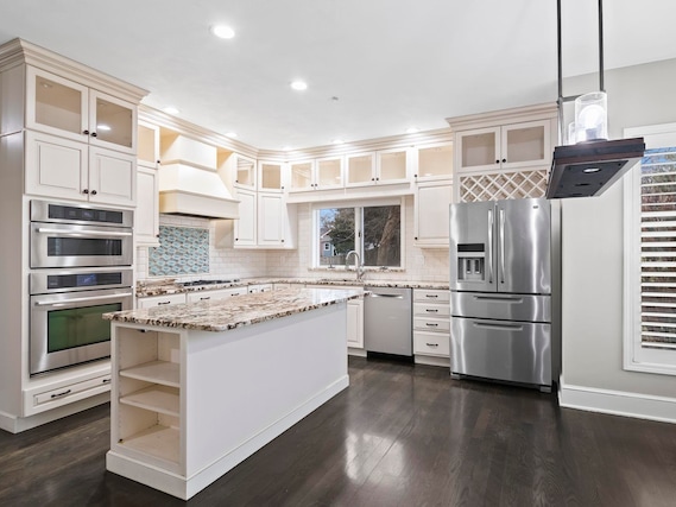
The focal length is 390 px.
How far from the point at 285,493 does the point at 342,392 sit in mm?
1504

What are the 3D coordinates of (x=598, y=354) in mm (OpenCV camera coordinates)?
(2072, 804, 3047)

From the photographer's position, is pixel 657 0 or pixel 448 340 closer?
pixel 657 0

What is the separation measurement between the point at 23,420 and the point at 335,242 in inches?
150

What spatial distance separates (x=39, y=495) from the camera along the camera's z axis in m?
2.07

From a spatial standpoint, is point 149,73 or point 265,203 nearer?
point 149,73

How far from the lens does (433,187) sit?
15.0 feet

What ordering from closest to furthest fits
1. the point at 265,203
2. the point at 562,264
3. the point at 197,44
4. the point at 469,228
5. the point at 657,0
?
the point at 657,0, the point at 197,44, the point at 562,264, the point at 469,228, the point at 265,203

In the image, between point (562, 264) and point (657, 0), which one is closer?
point (657, 0)

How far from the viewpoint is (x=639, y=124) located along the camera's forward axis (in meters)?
2.92

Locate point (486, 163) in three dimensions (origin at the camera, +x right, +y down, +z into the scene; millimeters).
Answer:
(1563, -948, 4071)

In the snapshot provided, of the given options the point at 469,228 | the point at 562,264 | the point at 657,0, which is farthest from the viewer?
the point at 469,228

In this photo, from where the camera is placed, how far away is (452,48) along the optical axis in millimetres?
2711

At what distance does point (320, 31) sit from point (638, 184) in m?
2.60

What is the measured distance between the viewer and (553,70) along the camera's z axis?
301 cm

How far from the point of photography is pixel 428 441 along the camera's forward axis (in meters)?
2.58

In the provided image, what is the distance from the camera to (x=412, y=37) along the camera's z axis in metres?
2.60

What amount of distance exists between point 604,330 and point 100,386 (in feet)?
13.2

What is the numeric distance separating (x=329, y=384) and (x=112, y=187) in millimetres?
2428

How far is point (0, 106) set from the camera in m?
2.93

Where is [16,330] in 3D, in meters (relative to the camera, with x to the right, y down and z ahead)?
(-2.22, 0.53, 2.81)

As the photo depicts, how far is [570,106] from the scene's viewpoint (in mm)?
3273

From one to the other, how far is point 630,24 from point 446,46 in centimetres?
113
